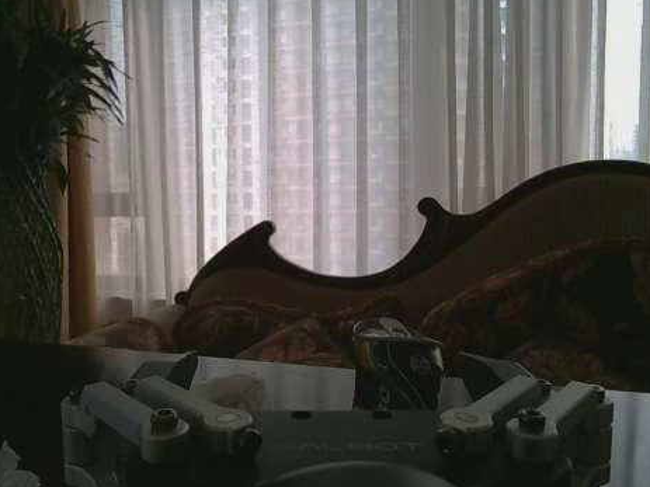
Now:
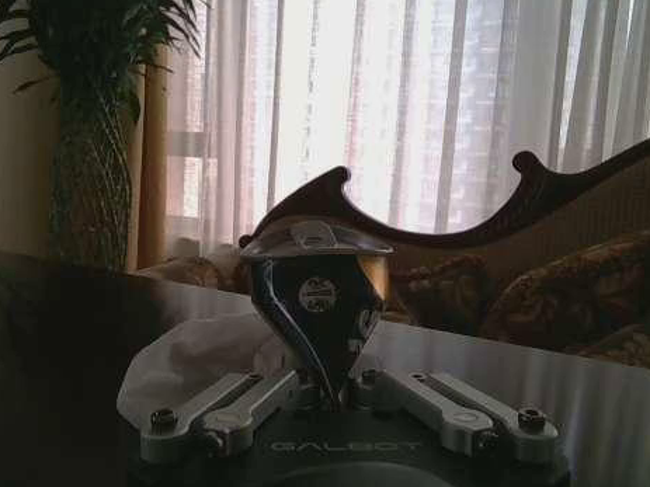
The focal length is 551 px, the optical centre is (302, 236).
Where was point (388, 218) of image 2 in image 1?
[313, 265]
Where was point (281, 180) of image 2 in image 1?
[209, 235]
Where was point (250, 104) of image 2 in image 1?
[174, 165]
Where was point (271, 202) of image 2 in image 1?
[201, 257]
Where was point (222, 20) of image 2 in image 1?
[141, 88]
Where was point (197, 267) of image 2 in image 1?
[138, 328]
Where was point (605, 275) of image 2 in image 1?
[502, 302]
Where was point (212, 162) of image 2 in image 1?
[140, 221]
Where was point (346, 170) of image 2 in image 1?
[271, 224]
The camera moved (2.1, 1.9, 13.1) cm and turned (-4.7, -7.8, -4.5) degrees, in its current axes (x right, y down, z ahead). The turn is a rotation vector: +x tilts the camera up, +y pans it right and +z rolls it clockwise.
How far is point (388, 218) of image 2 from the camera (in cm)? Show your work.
Same point in image 1: (313, 265)
Lens distortion: small
With the camera's turn undone = (313, 265) rotated by (4.7, 7.8, 4.5) degrees = (388, 224)
Shift in y = 224 − 218 = 6 px, too small to triangulate
Estimated depth ≈ 224.2 cm
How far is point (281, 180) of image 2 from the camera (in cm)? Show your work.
Same point in image 1: (209, 235)
Lens distortion: small
With the camera's turn undone = (209, 235) rotated by (4.7, 7.8, 4.5) degrees = (287, 186)
Shift in x = 287 − 281 = 6 px, too small to triangulate
Estimated depth ≈ 244.0 cm
